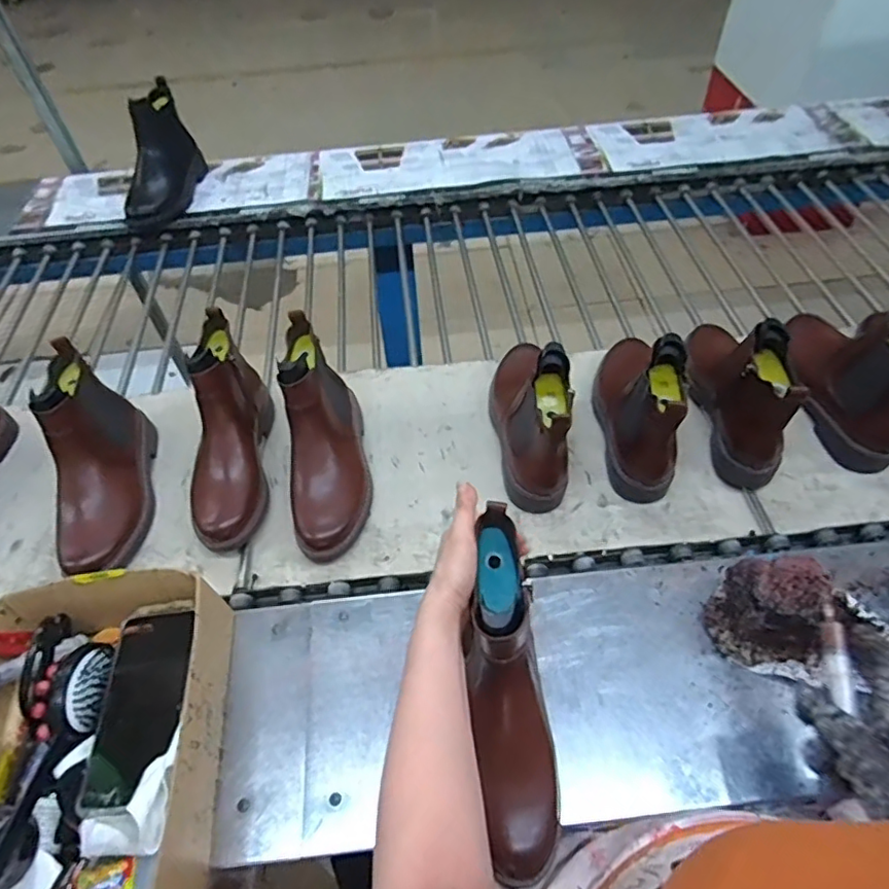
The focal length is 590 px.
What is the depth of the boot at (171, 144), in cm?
113.0
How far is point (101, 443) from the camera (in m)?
0.673
